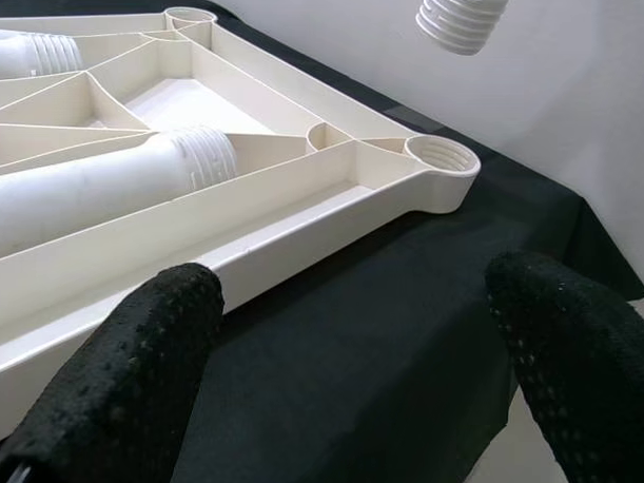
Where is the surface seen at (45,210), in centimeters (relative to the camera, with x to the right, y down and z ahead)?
(-12.0, -1.4, 18.7)

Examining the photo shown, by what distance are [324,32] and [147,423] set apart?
547 millimetres

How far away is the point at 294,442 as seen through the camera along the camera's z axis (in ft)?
0.546

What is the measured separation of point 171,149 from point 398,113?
294mm

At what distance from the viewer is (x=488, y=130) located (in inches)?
16.90

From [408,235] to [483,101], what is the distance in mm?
219

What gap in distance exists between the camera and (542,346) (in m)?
0.079

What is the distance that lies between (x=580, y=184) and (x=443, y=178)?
185 millimetres

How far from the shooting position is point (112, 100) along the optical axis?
0.287 meters

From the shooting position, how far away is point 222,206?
0.784 ft

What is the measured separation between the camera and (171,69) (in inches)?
15.59

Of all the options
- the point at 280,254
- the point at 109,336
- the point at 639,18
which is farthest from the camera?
the point at 639,18

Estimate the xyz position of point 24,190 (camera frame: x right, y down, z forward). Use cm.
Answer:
(-12.7, -2.2, 18.3)

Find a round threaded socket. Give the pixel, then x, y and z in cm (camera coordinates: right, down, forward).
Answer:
[440, 155], at (8.9, -6.5, 32.1)

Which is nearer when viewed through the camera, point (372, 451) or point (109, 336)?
point (109, 336)

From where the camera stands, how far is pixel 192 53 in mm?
394

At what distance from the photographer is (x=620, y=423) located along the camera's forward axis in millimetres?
61

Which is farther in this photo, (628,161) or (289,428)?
(628,161)
